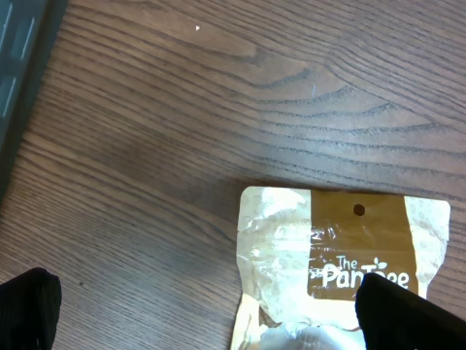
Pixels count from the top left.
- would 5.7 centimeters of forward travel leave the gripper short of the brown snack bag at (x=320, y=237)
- yes
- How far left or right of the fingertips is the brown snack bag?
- right by 7.1 centimeters
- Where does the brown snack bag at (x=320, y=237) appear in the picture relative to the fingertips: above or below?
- above
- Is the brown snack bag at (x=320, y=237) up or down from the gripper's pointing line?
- down
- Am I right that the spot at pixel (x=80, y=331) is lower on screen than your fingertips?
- yes
